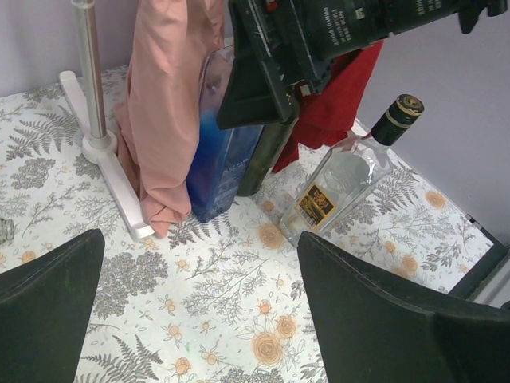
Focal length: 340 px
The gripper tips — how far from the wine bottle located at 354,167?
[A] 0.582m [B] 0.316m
B
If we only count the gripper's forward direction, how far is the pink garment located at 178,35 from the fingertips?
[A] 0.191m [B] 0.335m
A
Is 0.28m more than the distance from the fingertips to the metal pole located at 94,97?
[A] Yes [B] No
B
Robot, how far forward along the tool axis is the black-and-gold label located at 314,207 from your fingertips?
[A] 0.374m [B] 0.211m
B
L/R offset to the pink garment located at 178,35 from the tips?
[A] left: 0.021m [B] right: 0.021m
A
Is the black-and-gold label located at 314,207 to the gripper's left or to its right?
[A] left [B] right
B
